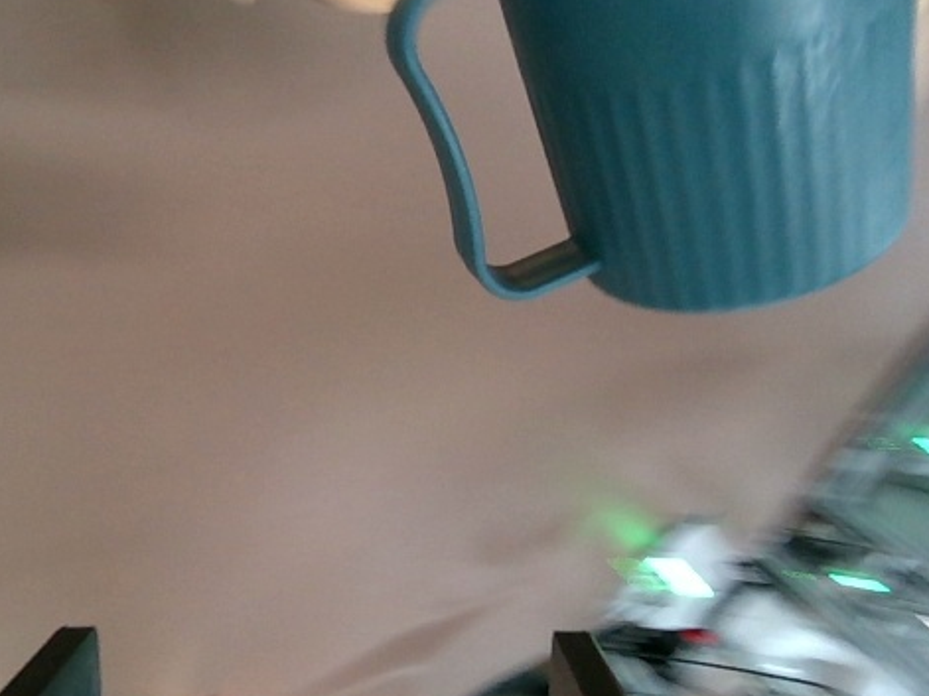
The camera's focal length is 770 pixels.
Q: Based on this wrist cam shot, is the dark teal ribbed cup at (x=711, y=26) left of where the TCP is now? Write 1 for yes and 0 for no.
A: 0
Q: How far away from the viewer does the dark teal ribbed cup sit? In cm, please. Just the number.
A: 14.8
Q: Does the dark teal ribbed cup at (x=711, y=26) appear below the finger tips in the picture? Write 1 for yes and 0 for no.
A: 0
